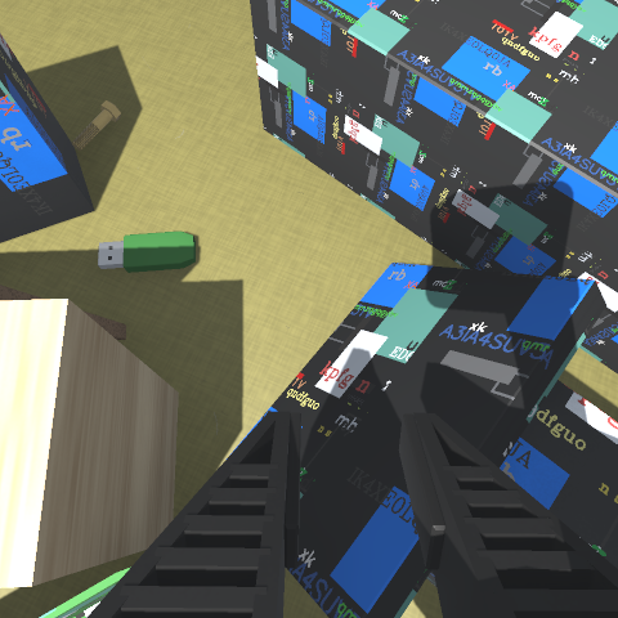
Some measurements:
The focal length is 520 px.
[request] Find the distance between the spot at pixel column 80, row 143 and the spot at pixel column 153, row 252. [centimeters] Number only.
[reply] 7.6
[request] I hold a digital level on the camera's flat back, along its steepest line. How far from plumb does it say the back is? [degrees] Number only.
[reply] 70
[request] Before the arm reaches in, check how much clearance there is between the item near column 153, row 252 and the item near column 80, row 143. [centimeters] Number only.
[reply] 5.6
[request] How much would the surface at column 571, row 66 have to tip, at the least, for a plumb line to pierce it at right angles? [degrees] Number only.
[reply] 0
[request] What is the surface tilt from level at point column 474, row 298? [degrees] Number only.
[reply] 49
